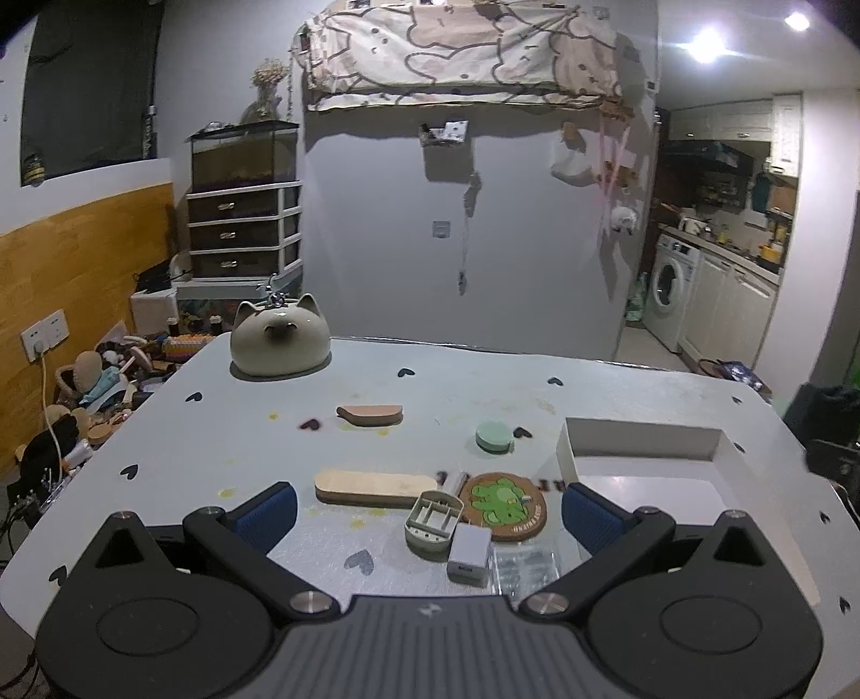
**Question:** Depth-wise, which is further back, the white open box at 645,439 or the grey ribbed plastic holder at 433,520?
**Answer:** The white open box

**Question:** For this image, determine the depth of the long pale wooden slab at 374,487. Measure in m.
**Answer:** 0.422 metres

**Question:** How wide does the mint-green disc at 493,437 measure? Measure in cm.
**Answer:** 5.1 centimetres

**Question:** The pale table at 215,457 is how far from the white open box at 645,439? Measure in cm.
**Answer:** 57.0 centimetres

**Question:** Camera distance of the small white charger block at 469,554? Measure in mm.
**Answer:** 345 millimetres

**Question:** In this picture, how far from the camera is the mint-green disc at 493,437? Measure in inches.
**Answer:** 20.1 inches

